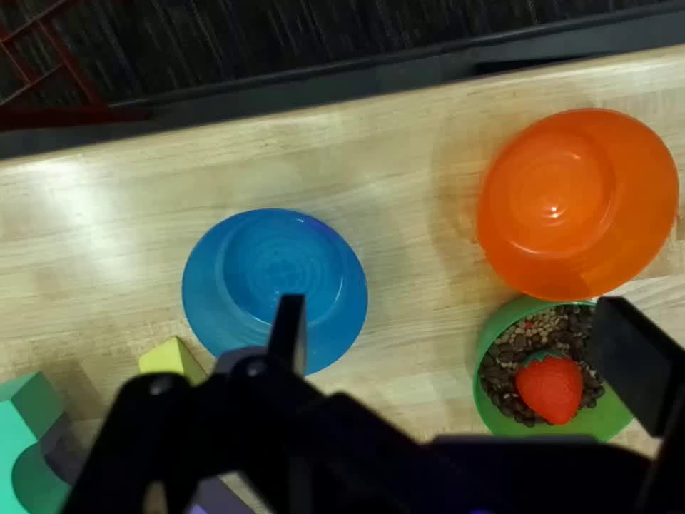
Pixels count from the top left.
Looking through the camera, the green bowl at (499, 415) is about 0.381 m away.
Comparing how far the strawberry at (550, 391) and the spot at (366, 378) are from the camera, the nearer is the strawberry at (550, 391).
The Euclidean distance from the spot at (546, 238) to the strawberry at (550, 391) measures 0.105 m.
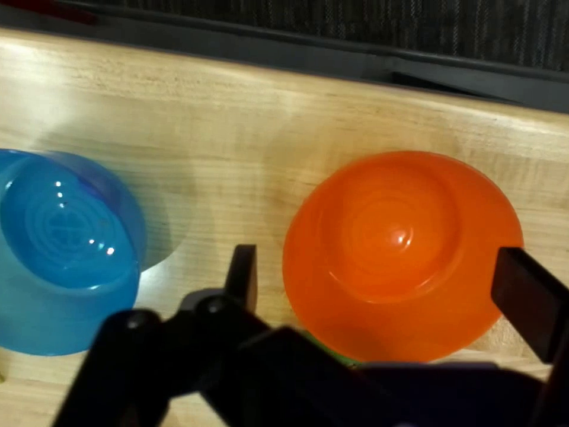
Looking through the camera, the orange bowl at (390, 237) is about 0.261 m away.
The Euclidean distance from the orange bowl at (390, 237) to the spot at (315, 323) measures 0.070 m.
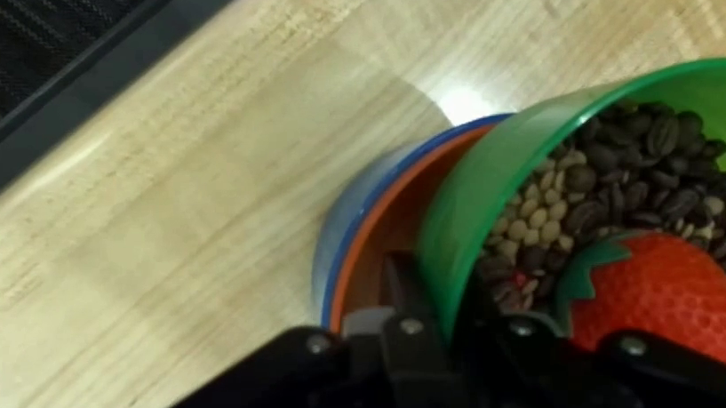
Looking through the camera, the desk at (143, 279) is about 0.206 m away.
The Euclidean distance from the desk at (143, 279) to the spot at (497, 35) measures 0.149 m.
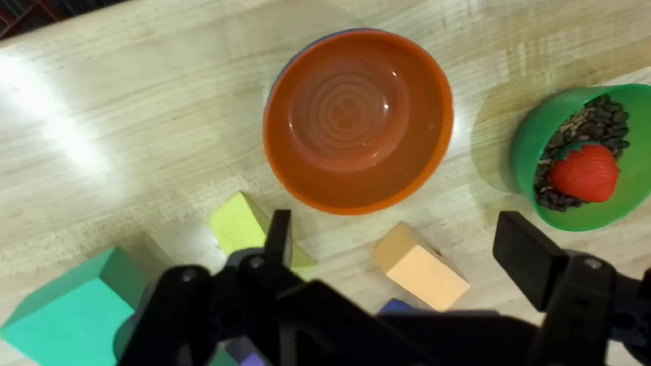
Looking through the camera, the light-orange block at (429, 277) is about 0.311 m away.
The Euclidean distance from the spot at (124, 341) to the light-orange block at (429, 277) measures 0.236 m.
